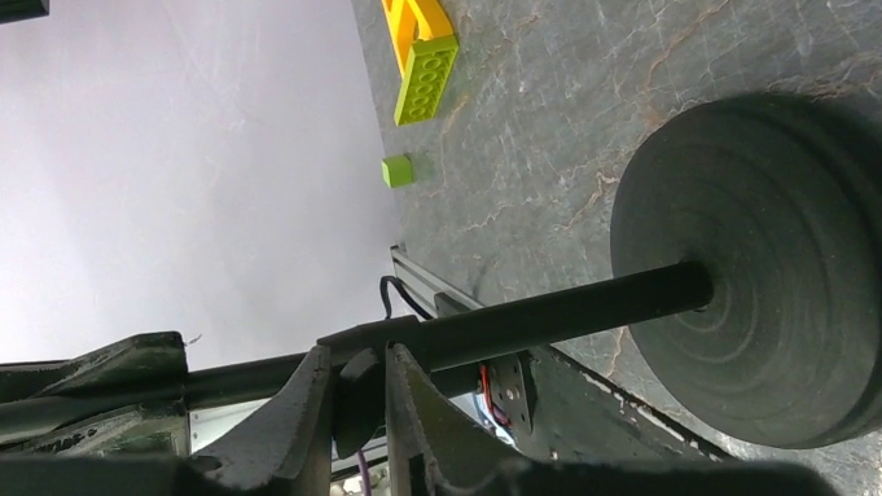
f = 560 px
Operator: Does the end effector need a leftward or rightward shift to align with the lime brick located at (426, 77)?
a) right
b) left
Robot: a)
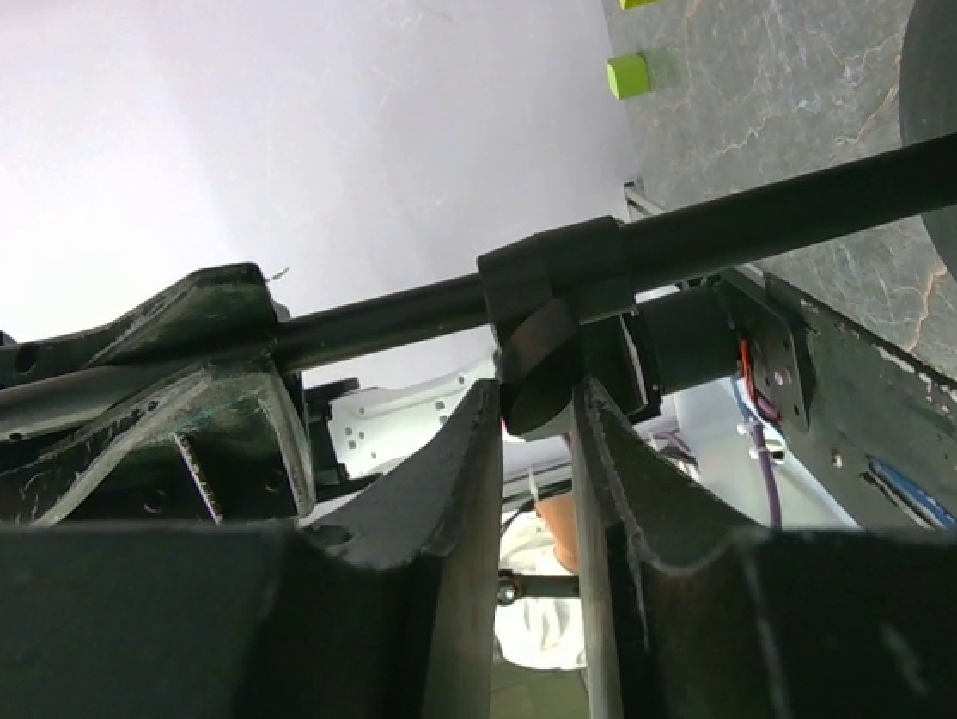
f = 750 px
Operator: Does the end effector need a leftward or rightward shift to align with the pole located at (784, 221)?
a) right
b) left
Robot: a)
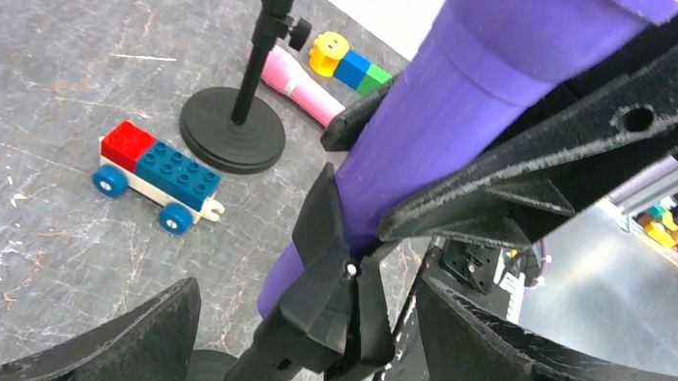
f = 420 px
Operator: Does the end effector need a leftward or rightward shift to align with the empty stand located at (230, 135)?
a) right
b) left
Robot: b)
